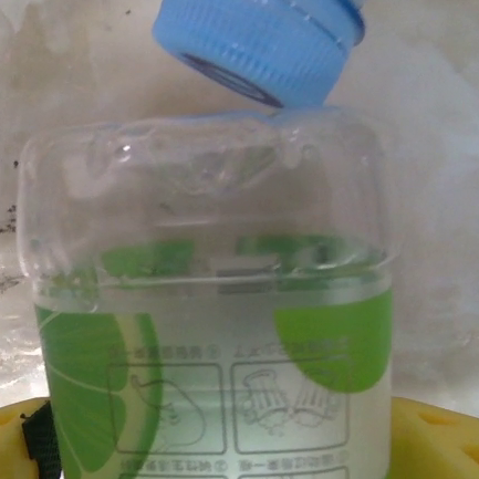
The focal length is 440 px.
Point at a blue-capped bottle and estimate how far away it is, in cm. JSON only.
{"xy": [274, 42], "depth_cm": 6.2}
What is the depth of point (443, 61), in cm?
10.1
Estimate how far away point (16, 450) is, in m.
0.073
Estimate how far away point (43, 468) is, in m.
0.084
